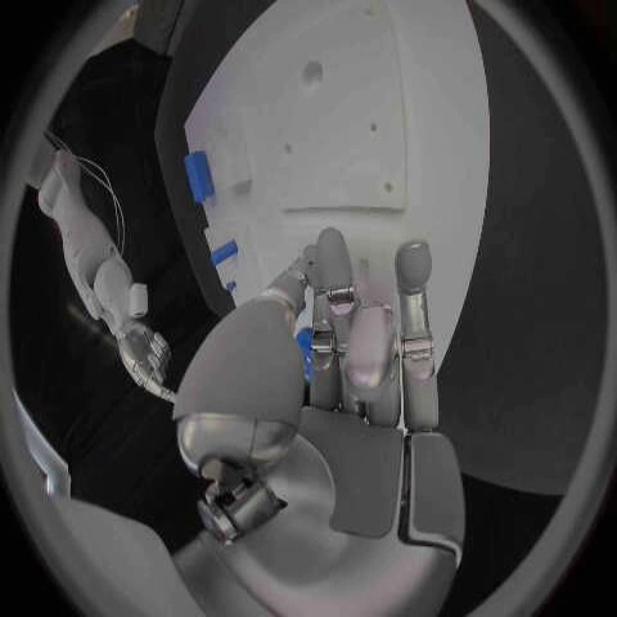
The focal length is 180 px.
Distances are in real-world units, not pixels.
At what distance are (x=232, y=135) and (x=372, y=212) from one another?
0.15 m

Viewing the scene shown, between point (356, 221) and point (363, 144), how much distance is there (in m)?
0.04

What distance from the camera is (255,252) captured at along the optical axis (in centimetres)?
21.3

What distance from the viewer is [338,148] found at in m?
0.10

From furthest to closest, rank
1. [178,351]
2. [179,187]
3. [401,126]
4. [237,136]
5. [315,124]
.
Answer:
[178,351]
[179,187]
[237,136]
[315,124]
[401,126]

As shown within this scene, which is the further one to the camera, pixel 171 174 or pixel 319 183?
pixel 171 174

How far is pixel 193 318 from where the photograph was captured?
1110 mm

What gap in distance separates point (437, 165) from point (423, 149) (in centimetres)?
1.1

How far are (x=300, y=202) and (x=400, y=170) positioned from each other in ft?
0.27

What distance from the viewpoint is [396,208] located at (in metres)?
0.10

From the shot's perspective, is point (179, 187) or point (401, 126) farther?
point (179, 187)

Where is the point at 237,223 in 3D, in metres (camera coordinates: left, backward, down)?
(0.091, -0.197, -0.087)

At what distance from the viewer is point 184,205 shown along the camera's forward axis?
304mm

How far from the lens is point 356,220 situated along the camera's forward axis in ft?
0.40

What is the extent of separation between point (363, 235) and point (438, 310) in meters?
0.07

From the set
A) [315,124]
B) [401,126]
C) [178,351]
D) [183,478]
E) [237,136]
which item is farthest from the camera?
[178,351]

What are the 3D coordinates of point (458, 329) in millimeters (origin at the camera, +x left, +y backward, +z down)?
(-118, -111, 12)

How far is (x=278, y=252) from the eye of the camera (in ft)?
0.61

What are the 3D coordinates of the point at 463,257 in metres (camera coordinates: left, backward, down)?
(-0.100, -0.087, -0.028)

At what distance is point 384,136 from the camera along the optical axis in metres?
0.08

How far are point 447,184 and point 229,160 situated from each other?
188mm

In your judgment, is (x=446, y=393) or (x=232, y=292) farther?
(x=232, y=292)

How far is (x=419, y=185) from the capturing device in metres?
0.09
